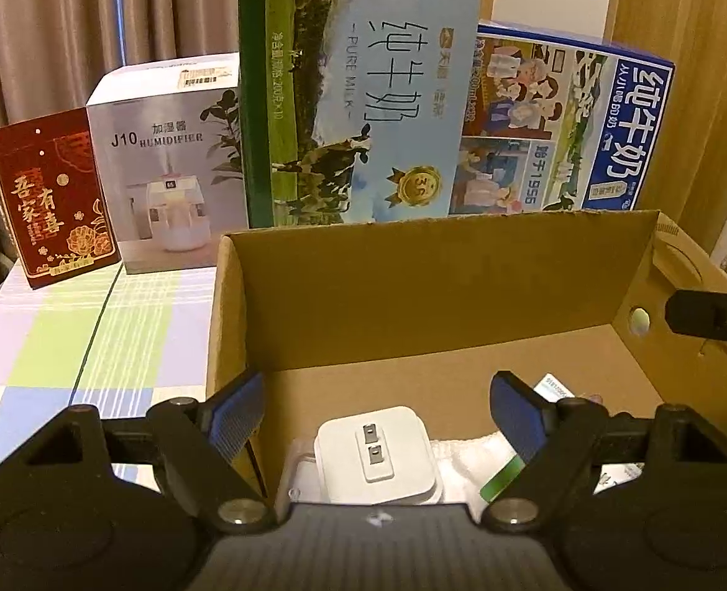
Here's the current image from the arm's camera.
Prompt: How far back from the lens is point [21, 69]? Roughly is fine. Use a full sentence.
Response: The z-distance from the camera to point [21, 69] is 37 inches.

Prompt: closer to camera: point [594, 449] or point [569, 239]? Use a full sentence.
Response: For point [594, 449] versus point [569, 239], closer to the camera is point [594, 449].

Prompt: What's the distance to point [474, 242] from the camera position? Roughly is fine. Use a full sentence.
Response: The depth of point [474, 242] is 12 inches.

